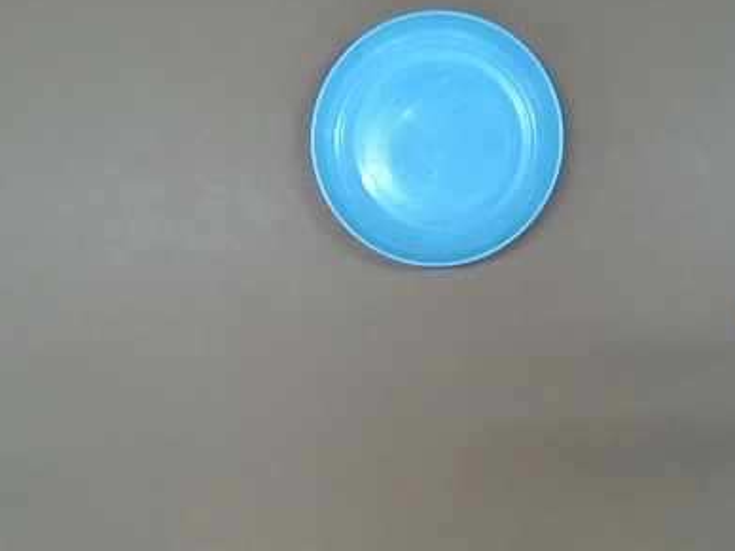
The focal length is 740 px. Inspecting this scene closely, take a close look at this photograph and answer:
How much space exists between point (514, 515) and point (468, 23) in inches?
16.03

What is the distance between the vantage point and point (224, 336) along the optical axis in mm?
630

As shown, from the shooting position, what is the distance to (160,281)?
0.63m

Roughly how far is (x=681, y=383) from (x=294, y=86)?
0.41 m

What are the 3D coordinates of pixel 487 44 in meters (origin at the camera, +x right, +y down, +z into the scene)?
(0.096, -0.182, 0.592)

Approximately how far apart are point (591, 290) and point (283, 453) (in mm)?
297

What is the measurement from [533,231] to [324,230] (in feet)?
0.57

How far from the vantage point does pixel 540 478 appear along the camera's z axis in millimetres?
612

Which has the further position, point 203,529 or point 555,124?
point 203,529

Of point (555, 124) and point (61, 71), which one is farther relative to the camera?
point (61, 71)

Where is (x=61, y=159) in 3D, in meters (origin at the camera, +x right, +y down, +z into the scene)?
(-0.257, -0.096, 0.637)

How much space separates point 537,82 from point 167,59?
0.30m

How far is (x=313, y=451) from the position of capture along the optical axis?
626 mm

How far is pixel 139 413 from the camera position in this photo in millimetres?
637

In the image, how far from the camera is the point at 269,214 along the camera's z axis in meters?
0.62

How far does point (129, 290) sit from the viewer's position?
2.083 ft

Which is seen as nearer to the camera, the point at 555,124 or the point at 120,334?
the point at 555,124

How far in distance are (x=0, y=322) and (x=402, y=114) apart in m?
0.39

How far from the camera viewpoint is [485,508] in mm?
616

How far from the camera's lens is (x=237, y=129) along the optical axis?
62.5 centimetres

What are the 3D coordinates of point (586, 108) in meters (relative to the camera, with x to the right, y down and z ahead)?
(0.179, -0.135, 0.604)
